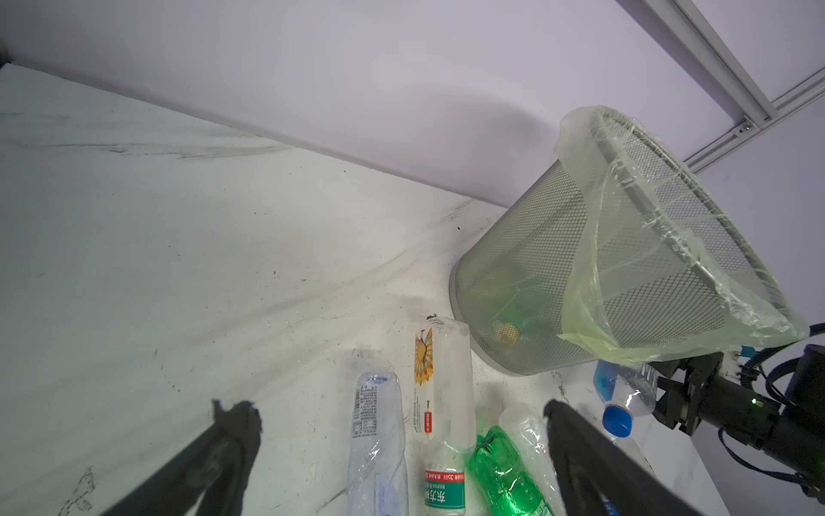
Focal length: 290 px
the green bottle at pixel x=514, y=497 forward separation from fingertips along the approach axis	103 mm
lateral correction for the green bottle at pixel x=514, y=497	right
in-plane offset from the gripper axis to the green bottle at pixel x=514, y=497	right by 115 mm, down by 269 mm
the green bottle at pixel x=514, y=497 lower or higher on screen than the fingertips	lower
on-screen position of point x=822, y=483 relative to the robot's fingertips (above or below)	below
